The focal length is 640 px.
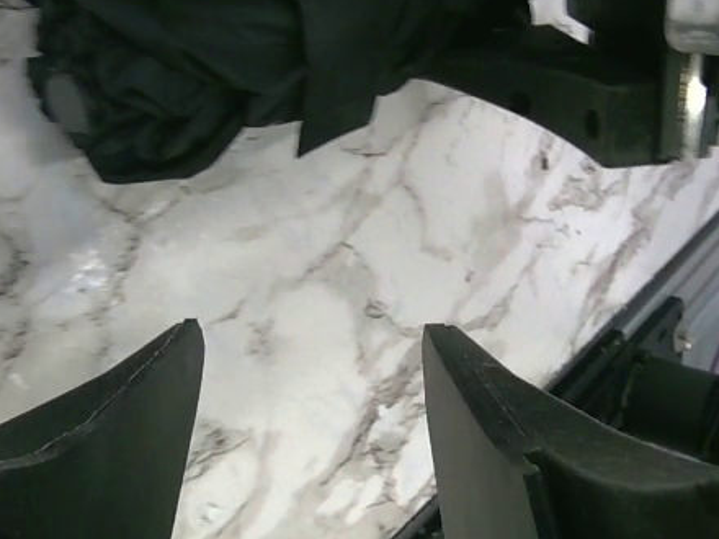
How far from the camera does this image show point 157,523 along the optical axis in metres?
0.110

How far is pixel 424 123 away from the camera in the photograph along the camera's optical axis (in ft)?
0.946

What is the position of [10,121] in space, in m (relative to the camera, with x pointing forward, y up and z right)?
(0.171, 0.040, -0.096)

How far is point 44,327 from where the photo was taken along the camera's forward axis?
0.615 feet

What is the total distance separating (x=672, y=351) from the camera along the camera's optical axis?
0.541 m

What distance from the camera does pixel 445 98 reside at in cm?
29.6

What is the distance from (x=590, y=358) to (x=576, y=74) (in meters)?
0.331

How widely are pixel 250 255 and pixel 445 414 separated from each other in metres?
0.131

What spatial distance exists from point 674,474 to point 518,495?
0.75 inches

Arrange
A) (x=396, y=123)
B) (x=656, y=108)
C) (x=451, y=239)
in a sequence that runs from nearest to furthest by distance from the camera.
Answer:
(x=656, y=108) < (x=396, y=123) < (x=451, y=239)

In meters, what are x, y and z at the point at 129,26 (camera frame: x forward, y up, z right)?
(0.144, 0.055, -0.053)

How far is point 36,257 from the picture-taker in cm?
18.2

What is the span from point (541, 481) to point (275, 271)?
18.4 cm

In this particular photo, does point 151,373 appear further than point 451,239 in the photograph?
No

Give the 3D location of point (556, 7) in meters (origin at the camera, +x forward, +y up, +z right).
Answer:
(0.345, 0.142, 0.106)

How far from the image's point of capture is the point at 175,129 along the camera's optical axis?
161 mm

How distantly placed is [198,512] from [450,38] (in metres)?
0.191

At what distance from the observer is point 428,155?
11.62 inches

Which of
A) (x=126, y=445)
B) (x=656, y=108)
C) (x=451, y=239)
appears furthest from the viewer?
(x=451, y=239)

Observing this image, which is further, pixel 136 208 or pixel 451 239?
pixel 451 239

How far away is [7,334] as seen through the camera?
0.180 m

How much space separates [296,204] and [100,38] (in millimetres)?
109
